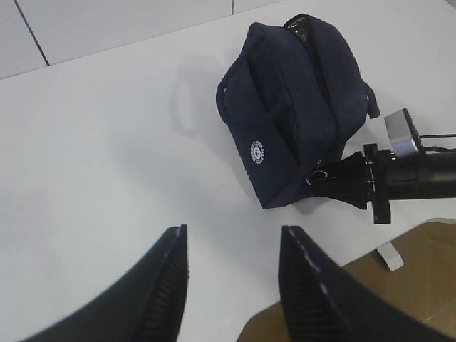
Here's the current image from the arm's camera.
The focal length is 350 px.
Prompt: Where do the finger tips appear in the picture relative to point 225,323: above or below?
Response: Above.

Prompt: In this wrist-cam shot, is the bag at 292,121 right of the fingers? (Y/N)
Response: Y.

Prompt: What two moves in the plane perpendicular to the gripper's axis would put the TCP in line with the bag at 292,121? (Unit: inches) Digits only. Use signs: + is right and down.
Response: (3.0, 1.6)

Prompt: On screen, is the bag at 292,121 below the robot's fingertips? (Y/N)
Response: N.

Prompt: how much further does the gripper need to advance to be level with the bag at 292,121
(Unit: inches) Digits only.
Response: 12.7

